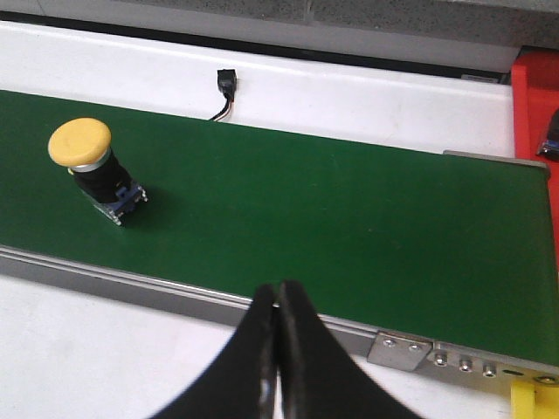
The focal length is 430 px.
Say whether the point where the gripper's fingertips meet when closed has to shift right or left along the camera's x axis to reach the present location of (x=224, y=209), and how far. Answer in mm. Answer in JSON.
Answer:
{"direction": "left", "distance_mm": 43}

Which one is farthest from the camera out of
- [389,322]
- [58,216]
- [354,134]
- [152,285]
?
[354,134]

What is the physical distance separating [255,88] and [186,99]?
0.080 metres

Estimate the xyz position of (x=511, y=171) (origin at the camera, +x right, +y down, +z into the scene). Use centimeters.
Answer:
(17.6, -2.1, 32.6)

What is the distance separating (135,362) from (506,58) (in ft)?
1.509

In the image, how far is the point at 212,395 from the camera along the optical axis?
65 millimetres

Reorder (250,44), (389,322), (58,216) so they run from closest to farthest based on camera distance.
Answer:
1. (389,322)
2. (58,216)
3. (250,44)

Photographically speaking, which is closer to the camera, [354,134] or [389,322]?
[389,322]

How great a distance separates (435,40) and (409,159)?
198 mm

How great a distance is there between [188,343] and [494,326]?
0.219m

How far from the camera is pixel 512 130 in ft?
1.435

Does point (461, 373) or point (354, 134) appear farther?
point (354, 134)

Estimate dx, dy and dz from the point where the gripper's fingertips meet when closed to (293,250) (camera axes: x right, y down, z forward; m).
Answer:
(0.009, 0.004, 0.184)

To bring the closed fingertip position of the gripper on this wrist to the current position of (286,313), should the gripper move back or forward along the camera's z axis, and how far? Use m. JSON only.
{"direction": "back", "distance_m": 0.023}

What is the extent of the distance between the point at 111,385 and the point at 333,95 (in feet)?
1.155

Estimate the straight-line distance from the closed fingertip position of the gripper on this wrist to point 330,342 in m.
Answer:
0.035

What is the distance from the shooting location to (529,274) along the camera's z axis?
281 millimetres

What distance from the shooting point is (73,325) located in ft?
1.157

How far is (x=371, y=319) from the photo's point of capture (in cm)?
27.1

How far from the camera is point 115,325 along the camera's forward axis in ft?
1.151

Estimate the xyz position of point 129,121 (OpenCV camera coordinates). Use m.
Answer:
(-0.128, -0.068, 0.377)

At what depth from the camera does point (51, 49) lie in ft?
1.829

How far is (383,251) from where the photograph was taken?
0.971 ft

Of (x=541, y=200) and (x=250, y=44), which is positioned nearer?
(x=541, y=200)

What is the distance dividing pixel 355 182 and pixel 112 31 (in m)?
0.420

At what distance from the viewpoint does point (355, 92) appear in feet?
1.578

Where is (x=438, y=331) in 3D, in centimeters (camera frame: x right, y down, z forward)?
(9.9, 8.0, 26.4)
